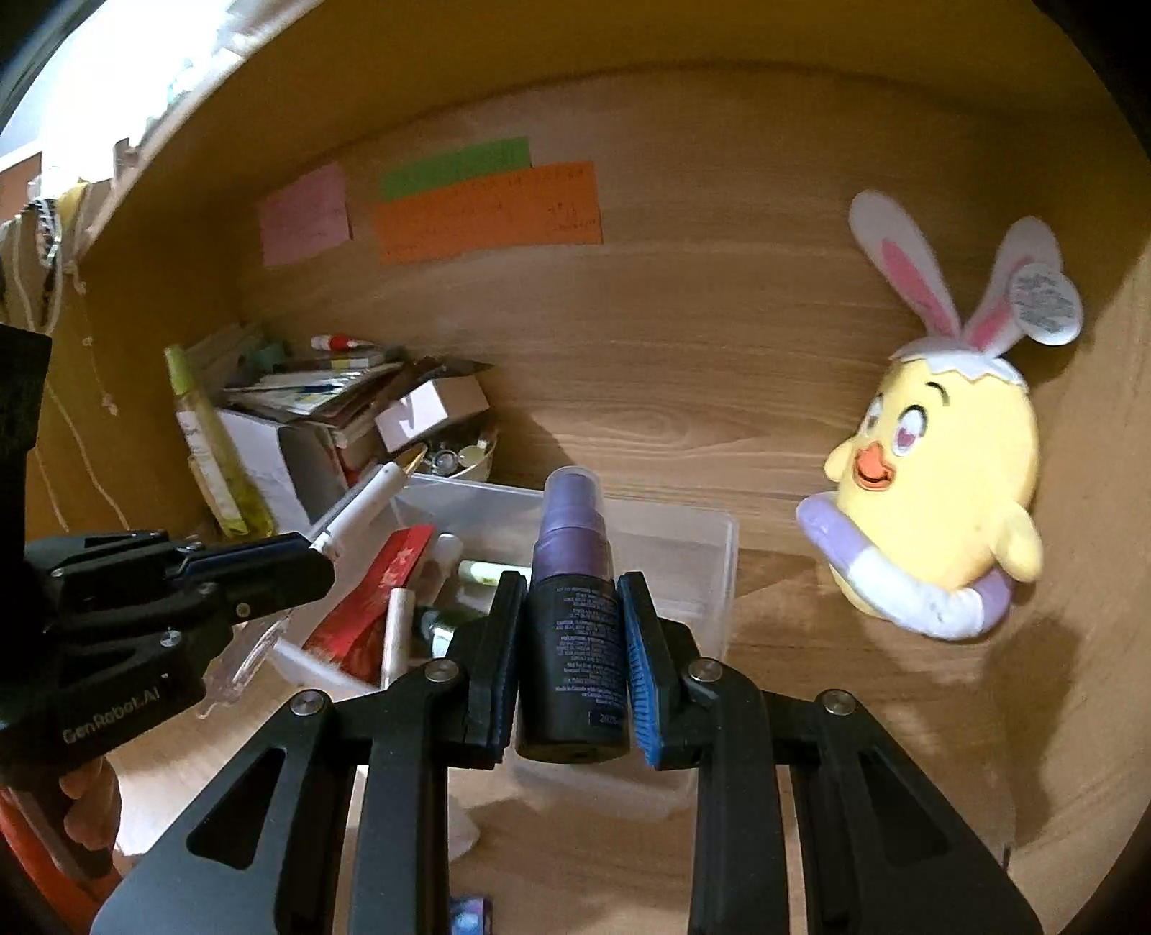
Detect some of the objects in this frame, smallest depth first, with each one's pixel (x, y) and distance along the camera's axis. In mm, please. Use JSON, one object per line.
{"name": "white tube", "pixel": [351, 522], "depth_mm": 152}
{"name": "red packet", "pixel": [349, 637], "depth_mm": 227}
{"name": "white tube", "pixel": [398, 631], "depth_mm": 234}
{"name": "clear plastic bin", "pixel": [687, 556], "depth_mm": 262}
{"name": "green paper note", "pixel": [501, 156], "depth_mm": 270}
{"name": "orange paper note", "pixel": [553, 203], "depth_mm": 285}
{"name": "white tube", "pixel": [488, 574], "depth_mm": 300}
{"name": "white tube", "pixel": [444, 553], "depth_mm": 310}
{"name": "small white box", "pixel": [434, 405], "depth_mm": 333}
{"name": "pink sticky note", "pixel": [307, 217], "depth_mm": 338}
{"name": "yellow liquid bottle", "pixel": [239, 509], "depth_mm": 344}

